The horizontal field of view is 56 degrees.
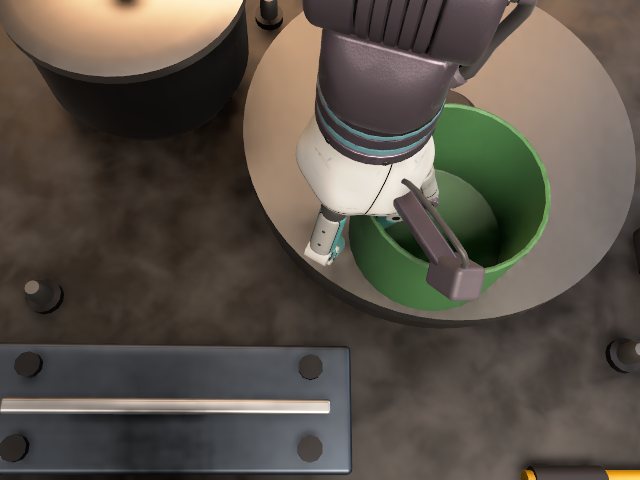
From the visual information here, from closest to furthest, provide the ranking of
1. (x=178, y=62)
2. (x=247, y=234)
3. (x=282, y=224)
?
(x=178, y=62)
(x=282, y=224)
(x=247, y=234)

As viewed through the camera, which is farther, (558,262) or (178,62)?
(558,262)

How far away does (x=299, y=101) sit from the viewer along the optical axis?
0.47 meters

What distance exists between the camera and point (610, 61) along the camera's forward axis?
56.1 cm

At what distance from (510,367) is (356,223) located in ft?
0.57

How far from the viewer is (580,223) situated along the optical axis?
17.59 inches

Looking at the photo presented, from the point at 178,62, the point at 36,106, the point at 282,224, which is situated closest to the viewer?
the point at 178,62

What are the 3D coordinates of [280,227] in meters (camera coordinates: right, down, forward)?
(-0.029, -0.009, 0.433)

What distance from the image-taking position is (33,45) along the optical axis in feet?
1.30

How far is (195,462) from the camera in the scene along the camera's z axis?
41.0 centimetres

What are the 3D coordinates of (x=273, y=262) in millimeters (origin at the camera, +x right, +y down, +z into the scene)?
(-37, 18, 473)

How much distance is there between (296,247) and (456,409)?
0.549ft

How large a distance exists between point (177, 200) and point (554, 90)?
1.050 ft

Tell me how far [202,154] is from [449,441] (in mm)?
299

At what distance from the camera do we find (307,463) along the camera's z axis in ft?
1.36

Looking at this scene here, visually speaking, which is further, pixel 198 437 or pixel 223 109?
pixel 223 109

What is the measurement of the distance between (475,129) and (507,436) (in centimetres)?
22.2

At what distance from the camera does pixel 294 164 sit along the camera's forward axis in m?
0.45

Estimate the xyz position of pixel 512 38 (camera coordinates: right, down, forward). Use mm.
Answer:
(162, -170, 505)

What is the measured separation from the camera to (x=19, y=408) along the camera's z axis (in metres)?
0.41

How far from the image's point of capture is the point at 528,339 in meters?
0.46

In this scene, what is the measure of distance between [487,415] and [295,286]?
172mm

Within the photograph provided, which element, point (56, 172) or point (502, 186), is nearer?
point (502, 186)
